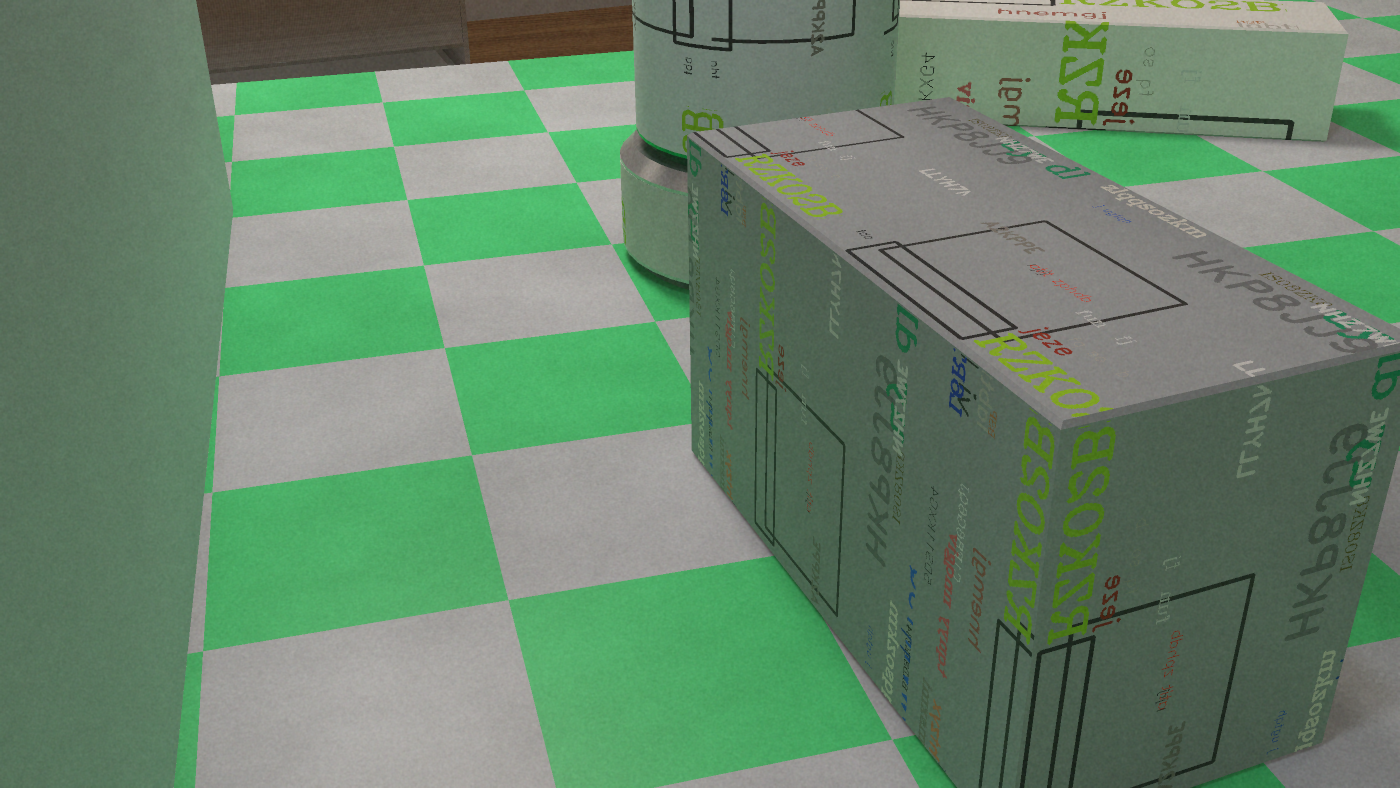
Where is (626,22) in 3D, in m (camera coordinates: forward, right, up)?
(3.325, -0.173, 0.872)

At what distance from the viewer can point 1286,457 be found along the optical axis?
201 mm

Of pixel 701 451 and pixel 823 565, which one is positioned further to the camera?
pixel 701 451

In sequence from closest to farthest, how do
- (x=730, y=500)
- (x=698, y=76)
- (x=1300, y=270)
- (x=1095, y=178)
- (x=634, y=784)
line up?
1. (x=634, y=784)
2. (x=1095, y=178)
3. (x=730, y=500)
4. (x=698, y=76)
5. (x=1300, y=270)

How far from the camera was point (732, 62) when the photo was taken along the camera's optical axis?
366 mm

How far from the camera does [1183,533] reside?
0.200 m

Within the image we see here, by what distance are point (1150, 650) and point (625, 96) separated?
405 mm

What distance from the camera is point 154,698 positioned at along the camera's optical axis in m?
0.226

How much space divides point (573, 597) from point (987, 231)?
10.6 centimetres

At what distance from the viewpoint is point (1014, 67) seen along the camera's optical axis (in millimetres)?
520

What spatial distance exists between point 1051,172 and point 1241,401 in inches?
3.29

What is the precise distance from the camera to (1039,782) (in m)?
0.213

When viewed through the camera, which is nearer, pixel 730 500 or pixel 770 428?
pixel 770 428

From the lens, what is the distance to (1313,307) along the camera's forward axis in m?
0.211

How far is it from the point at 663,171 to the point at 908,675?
193 mm

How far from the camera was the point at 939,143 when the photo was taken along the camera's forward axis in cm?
27.9

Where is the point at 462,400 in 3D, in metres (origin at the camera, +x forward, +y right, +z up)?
(0.347, -0.058, -0.002)

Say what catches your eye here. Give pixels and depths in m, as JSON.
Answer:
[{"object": "box", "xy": [1129, 64], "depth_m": 0.511}]
